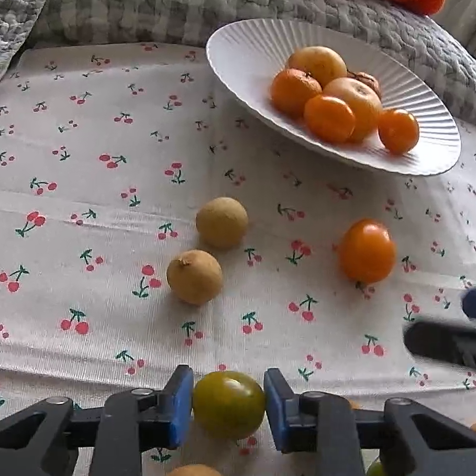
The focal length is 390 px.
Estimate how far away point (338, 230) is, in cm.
23.6
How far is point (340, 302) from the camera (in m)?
0.21
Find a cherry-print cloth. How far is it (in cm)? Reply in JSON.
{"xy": [56, 220], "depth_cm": 20.1}
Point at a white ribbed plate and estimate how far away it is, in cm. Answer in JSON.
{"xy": [239, 50], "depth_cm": 27.1}
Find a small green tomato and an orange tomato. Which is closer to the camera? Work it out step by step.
Small green tomato: pixel (229, 401), depth ≈ 13.8 cm
Orange tomato: pixel (366, 250), depth ≈ 20.3 cm
Comparison: 13.8 < 20.3
Closer to the camera: small green tomato
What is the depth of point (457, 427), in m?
0.08
